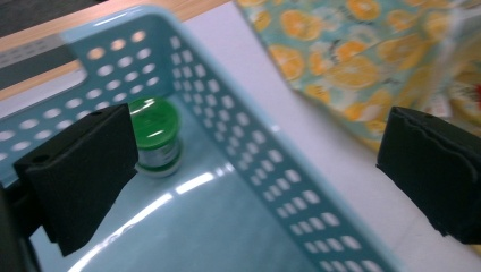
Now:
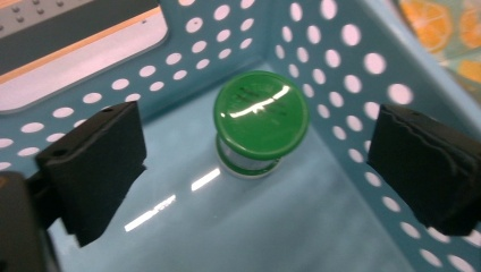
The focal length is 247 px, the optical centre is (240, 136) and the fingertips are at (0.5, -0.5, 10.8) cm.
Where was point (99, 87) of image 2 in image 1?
[34, 116]
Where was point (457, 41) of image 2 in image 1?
[308, 72]
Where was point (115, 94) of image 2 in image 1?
[48, 121]
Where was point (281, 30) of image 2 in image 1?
[172, 71]
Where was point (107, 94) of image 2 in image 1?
[41, 121]
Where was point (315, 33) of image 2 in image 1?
[187, 71]
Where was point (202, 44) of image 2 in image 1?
[115, 83]
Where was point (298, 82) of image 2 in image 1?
[190, 105]
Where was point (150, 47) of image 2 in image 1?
[73, 86]
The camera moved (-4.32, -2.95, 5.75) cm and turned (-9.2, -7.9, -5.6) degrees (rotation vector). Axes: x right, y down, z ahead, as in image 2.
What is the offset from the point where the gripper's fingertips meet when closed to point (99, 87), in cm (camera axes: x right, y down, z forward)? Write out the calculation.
Same point in image 1: (34, 116)
Lens distortion: small
Without the rotation = (34, 116) rotated by (9.2, 7.9, 5.6) degrees = (85, 62)
Disparity in y = 62 - 87 = -25 px
Pixels from centre = 62 - 136 = -74 px
Depth = (focal length * move down - pixels from centre * move ahead) / disparity = (247 * (-2.95) - (-74) * 5.75) / (-25) = (-728.65 - (-425.5)) / (-25) = -303.15 / (-25) = 12.1 cm
Right of the camera = (x - centre x) * depth / focal length = (99 - 240) * 12.1 / 247 = -6.9 cm
Down from the camera = (y - centre y) * depth / focal length = (87 - 136) * 12.1 / 247 = -2.4 cm
Offset = (right, down, depth) - fingertips = (-6.9, -2.4, 12.1) - (0.5, -0.5, 10.8) = (-7.4, -1.9, 1.3) cm
Between the fingers? no
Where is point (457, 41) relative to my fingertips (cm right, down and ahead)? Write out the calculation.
Same point in image 1: (308, 72)
Lens distortion: small
Without the rotation = (308, 72) rotated by (9.2, 7.9, 5.6) degrees = (360, 32)
Disparity in x = 360 - 457 = -97 px
Pixels from centre = 360 - 240 = 120 px
Depth = (focal length * move right - pixels from centre * move ahead) / disparity = (247 * (-4.32) - 120 * 5.75) / (-97) = (-1067.04 - 690) / (-97) = -1757.04 / (-97) = 18.1 cm
Right of the camera: about 16.1 cm
Down from the camera: about -7.0 cm
Offset = (right, down, depth) - fingertips = (16.1, -7.0, 18.1) - (0.5, -0.5, 10.8) = (15.6, -6.5, 7.3) cm
Between the fingers? no
